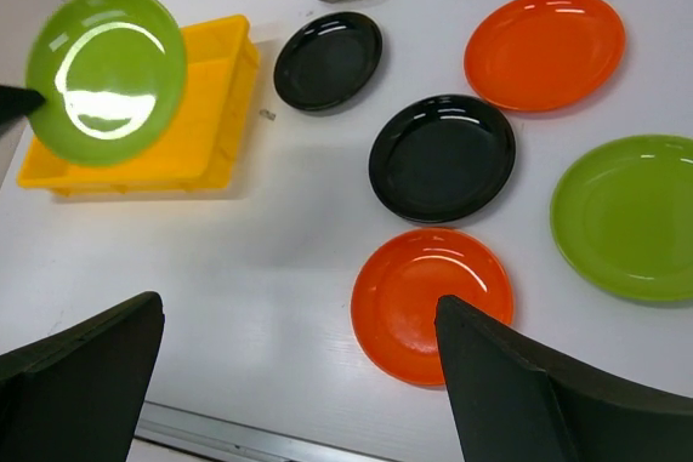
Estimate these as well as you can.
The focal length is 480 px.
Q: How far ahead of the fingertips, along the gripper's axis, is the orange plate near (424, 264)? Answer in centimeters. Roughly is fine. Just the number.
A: 21
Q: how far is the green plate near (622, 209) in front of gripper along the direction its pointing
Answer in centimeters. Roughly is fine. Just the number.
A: 21
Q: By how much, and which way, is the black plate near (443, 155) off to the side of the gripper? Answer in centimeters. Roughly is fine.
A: right by 14
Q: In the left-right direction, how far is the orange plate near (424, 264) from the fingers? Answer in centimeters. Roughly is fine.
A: right by 11
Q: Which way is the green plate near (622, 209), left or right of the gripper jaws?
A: right
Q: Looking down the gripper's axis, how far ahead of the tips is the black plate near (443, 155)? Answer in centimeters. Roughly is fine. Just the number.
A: 32
